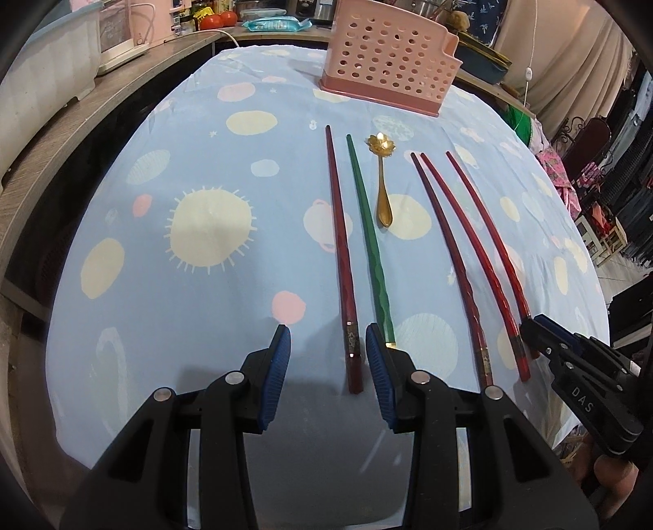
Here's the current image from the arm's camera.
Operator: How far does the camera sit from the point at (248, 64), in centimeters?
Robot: 31.1 centimeters
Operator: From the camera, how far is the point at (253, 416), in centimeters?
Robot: 6.3 centimeters
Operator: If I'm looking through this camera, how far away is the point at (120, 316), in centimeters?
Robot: 11.6 centimeters
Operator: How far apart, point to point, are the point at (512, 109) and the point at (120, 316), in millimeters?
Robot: 1250 millimeters
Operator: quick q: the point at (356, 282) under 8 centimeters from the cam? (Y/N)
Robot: N
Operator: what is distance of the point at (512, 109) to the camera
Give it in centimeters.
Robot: 66.9 centimeters
